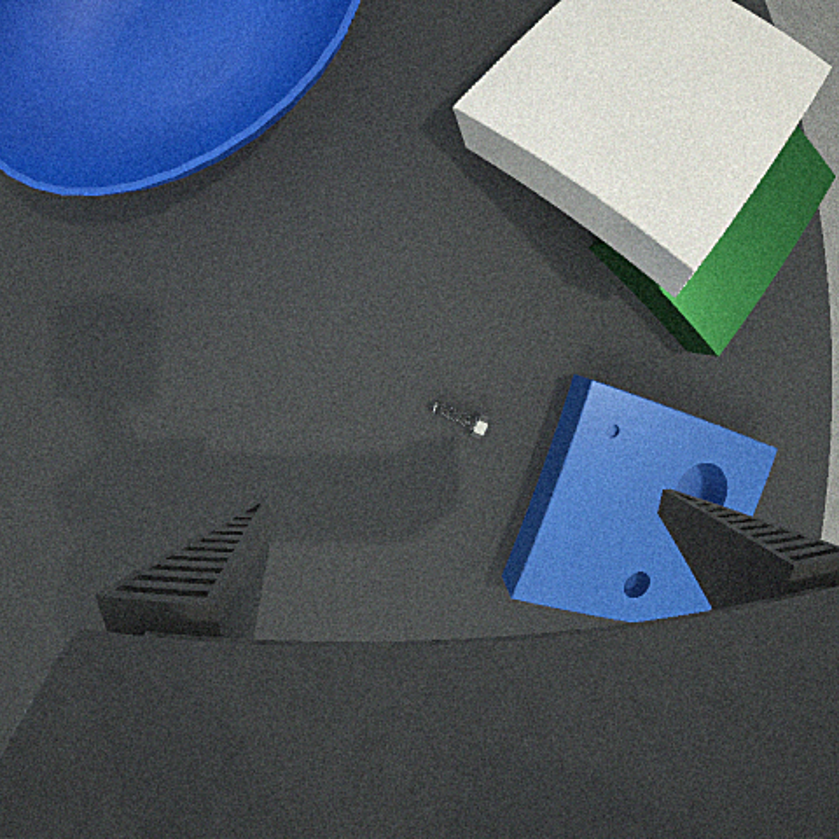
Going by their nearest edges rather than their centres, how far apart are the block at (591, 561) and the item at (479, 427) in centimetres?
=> 3 cm.
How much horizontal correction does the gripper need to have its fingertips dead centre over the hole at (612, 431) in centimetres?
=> 7 cm.
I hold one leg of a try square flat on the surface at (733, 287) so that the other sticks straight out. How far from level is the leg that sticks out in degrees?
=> 90 deg.
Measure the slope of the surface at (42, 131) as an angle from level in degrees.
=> 53 deg.
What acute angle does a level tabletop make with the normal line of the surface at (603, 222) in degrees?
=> 0 deg.
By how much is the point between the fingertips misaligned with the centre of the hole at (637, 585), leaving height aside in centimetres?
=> 12 cm.
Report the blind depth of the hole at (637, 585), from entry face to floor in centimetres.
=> 1 cm.
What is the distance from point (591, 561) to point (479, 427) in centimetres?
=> 8 cm.
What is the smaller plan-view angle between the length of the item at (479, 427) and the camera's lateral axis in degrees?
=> 24 deg.
